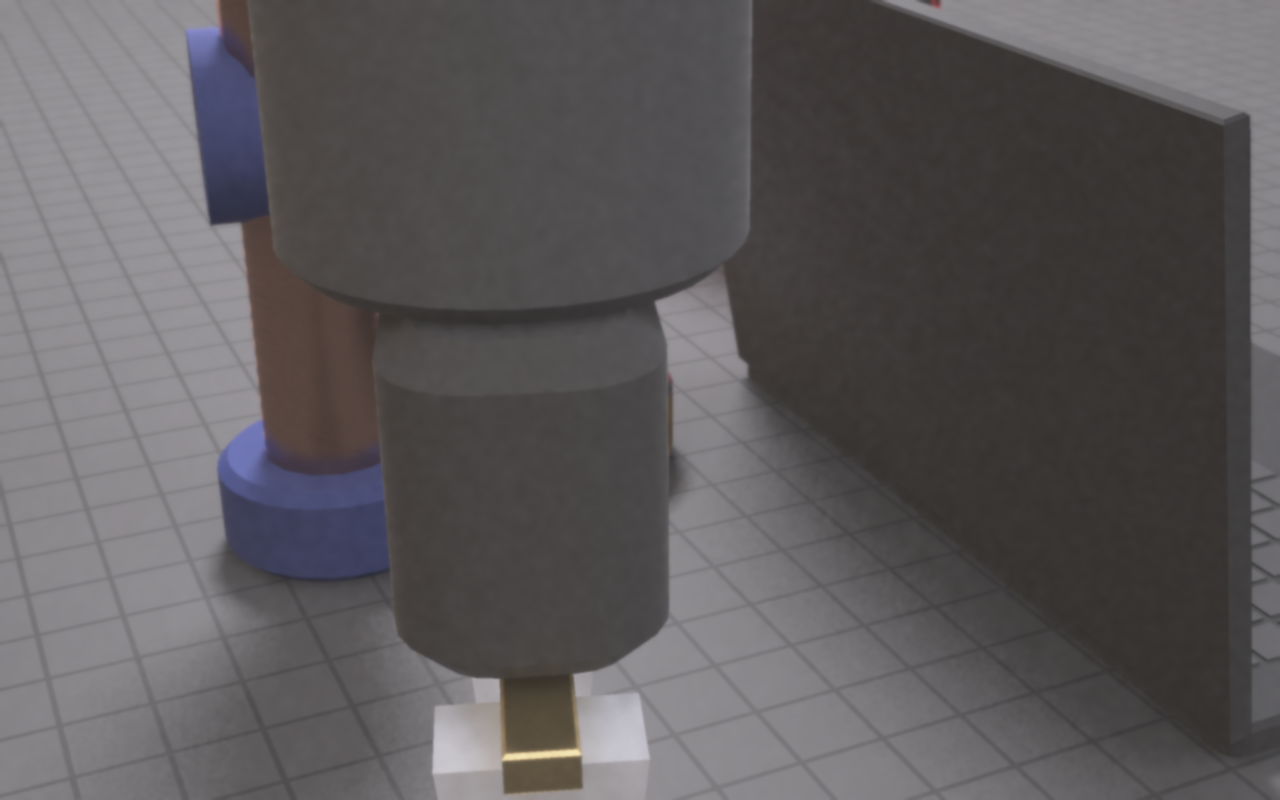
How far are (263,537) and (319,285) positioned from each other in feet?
1.275

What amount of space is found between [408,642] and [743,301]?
511 mm

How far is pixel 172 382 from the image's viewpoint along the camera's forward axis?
74.4 cm

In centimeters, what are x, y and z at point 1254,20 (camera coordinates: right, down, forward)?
(51.4, -31.8, 140.7)

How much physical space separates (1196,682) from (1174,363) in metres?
0.105

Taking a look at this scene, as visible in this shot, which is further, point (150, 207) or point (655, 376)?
point (150, 207)

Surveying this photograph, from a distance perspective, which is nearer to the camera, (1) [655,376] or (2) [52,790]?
(1) [655,376]

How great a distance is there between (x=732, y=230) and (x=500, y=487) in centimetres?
4.5

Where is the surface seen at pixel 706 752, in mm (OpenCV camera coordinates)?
(20, 105, 498)

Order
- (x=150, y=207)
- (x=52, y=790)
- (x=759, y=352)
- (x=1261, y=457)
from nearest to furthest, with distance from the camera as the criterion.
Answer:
(x=52, y=790), (x=1261, y=457), (x=759, y=352), (x=150, y=207)

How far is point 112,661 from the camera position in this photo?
544mm

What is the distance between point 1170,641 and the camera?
0.497 metres

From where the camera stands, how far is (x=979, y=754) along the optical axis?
497 mm

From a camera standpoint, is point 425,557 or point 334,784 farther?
point 334,784

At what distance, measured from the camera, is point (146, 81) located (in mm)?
1237

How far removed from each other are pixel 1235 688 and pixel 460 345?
34.9 cm

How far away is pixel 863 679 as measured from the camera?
0.532 metres

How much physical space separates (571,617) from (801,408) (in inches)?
19.57

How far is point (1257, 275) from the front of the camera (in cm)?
85.9

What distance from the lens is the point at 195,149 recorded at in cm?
107.6

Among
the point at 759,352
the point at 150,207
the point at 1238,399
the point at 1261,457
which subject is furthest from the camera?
the point at 150,207

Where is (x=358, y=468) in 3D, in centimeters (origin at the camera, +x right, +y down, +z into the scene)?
(-9.9, 2.4, 58.9)

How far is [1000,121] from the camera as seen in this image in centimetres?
48.3
